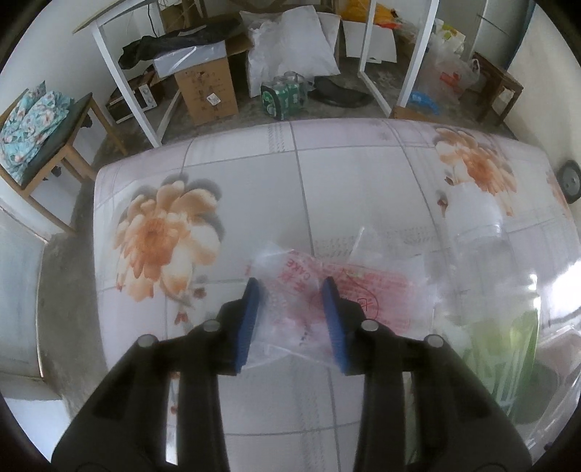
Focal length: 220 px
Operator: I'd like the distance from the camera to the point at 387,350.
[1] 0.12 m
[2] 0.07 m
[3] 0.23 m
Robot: 2
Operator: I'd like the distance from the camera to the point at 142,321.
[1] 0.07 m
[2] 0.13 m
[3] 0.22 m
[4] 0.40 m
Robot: 2
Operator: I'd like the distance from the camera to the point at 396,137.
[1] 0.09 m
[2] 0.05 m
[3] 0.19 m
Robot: 3
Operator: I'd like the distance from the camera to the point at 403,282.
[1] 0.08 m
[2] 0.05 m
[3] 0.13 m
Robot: 3
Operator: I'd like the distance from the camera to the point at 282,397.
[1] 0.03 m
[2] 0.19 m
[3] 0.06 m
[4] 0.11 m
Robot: 4
